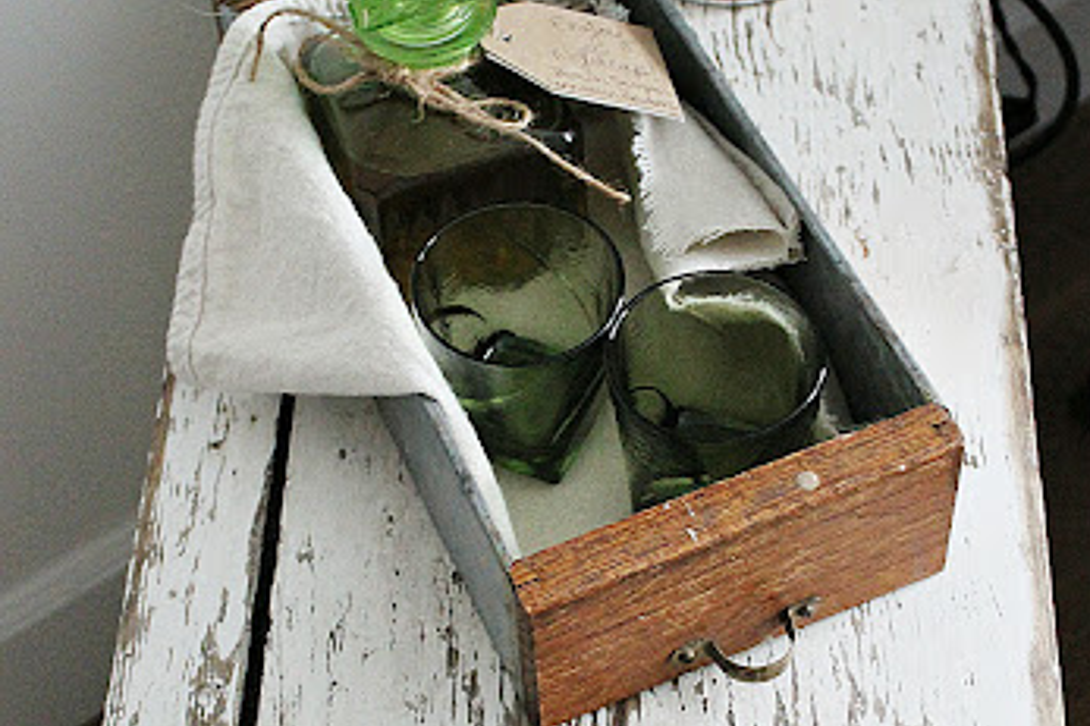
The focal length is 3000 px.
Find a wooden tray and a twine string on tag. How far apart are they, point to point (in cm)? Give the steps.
Wooden tray: at (724, 526), depth ≈ 102.7 cm
Twine string on tag: at (428, 92), depth ≈ 111.7 cm
Difference in the image plane ≈ 19.1 cm
Depth difference = 111.7 - 102.7 = 9.0 cm
Distance = √(difference in the image plane² + depth difference²) = √(19.1² + 9.0²) = 21.1 cm
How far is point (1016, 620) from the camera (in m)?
1.101
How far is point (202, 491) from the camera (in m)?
1.149
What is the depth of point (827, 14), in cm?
129.4
